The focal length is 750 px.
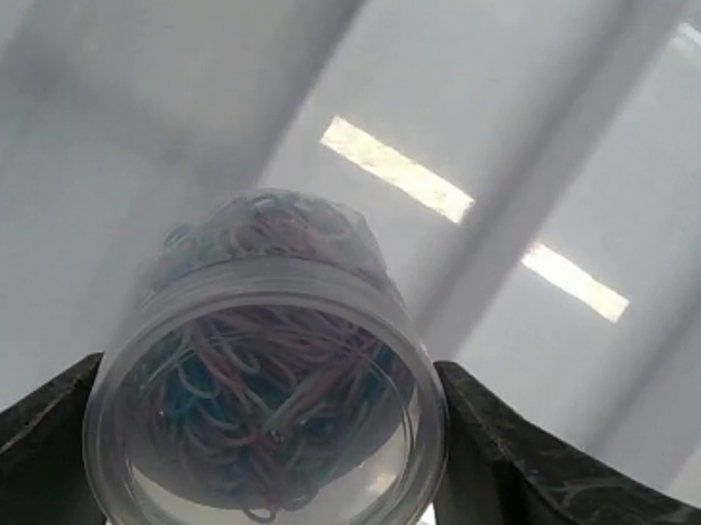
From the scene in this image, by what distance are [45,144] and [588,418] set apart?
8.60 inches

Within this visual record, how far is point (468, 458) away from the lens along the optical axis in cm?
10.9

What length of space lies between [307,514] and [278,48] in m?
0.163

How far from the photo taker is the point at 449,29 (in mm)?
253

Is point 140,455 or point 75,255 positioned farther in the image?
point 75,255

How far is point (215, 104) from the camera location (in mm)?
246

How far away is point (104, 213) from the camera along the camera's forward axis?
24.8 centimetres

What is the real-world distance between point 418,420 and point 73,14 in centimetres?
18.0

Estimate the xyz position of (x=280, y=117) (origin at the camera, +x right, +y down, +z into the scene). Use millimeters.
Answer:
(-23, -48, 250)

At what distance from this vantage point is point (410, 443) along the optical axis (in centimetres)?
12.9

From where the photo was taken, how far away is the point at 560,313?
0.911 feet

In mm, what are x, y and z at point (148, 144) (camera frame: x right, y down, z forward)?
(-67, -39, 246)

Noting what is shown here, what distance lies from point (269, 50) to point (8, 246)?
10.8 centimetres

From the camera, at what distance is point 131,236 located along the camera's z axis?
250 mm

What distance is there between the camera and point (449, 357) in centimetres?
27.4

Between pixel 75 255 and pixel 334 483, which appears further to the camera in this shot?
pixel 75 255

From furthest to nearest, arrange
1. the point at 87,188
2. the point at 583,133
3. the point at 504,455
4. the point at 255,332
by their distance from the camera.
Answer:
the point at 583,133 → the point at 87,188 → the point at 255,332 → the point at 504,455

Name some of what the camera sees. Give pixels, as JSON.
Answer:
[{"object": "clear jar", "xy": [263, 420]}]
